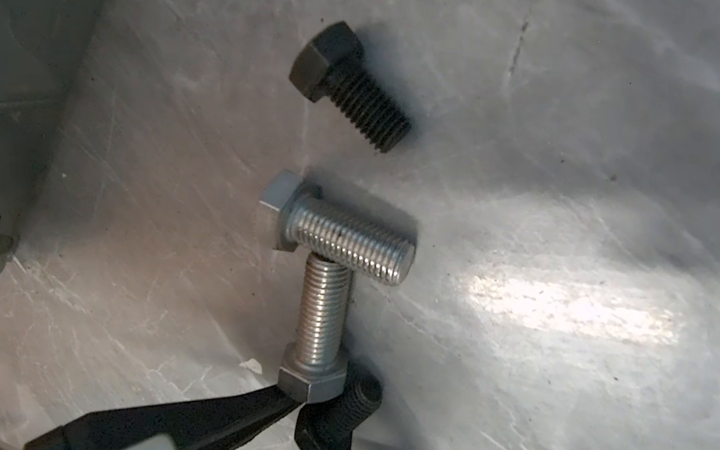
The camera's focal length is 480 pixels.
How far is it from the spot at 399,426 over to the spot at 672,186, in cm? 13.1 centimetres
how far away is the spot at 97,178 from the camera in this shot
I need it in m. 0.247 metres
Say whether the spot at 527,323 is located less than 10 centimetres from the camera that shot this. Nope
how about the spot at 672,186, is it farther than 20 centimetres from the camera Nope
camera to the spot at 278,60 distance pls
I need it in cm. 16.7 centimetres
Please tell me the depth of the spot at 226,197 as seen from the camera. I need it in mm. 202 millimetres
